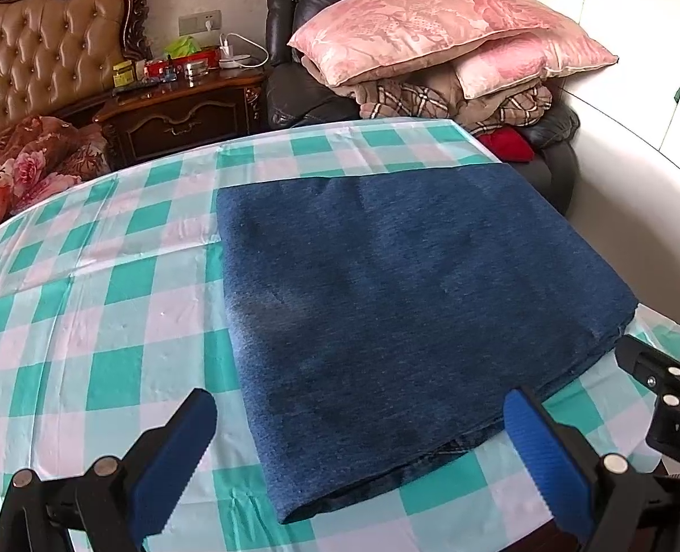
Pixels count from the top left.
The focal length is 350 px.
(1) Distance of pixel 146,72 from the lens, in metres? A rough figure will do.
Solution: About 0.98 meters.
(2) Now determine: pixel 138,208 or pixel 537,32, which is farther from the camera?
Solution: Looks like pixel 537,32.
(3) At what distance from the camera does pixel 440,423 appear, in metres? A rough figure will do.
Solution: 0.17 meters or so.
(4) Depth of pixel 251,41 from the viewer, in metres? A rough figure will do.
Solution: Roughly 1.08 meters from the viewpoint.
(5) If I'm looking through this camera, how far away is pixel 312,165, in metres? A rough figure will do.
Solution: Roughly 0.46 meters.
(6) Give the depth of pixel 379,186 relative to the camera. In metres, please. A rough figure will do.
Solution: Roughly 0.32 meters from the viewpoint.
